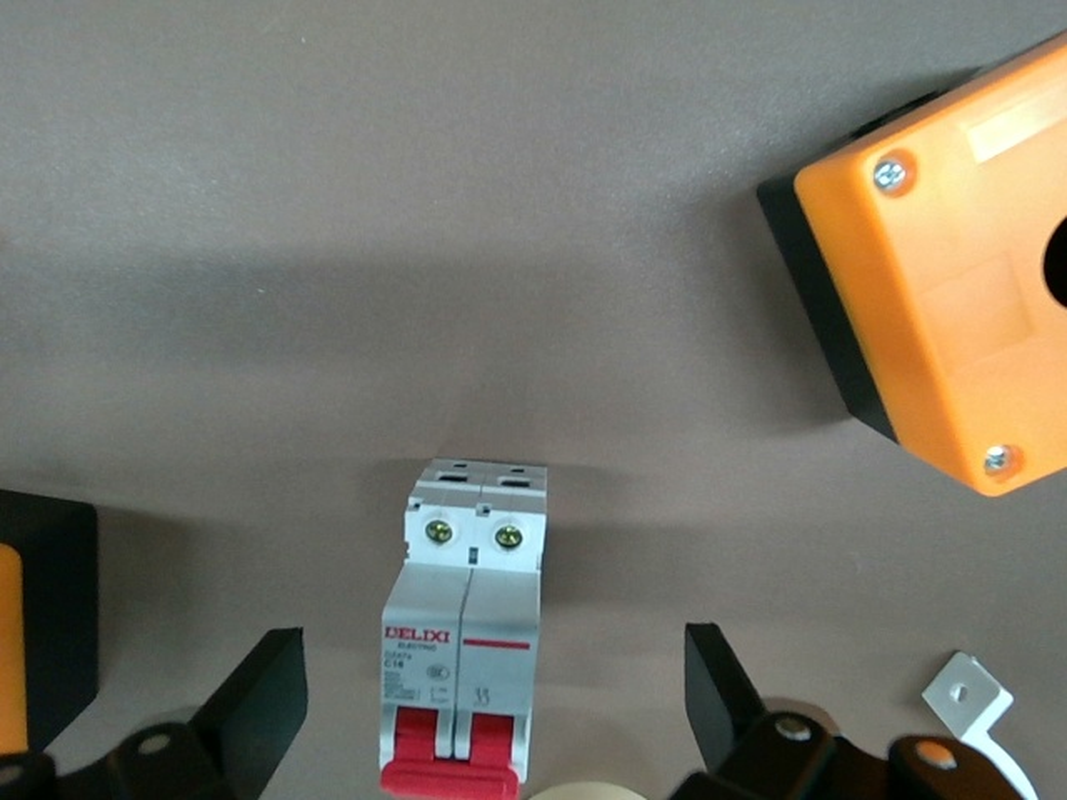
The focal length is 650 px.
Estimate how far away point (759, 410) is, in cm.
19.6
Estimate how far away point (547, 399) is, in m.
0.198
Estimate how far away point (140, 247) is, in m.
0.190
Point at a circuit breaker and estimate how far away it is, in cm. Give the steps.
Position in the image: (469, 652)
Endpoints: (381, 625), (539, 635)
Size in the image = sqrt((539 - 381)^2 + (635 - 625)^2) = 158 px
Actual size: about 3.6 cm
Distance from the camera = focal length * actual size / size in the image = 650 * 3.6 / 158 = 14.8 cm
